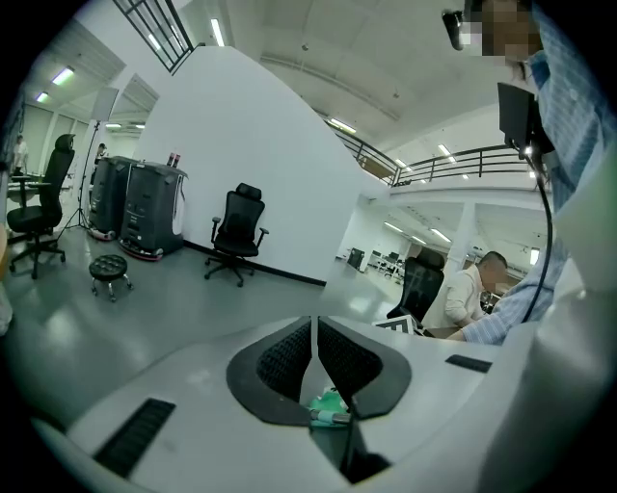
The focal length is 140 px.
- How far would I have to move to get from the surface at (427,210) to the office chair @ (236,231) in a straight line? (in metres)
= 5.19
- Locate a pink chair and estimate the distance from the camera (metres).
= no pink chair in view
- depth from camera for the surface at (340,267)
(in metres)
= 4.57
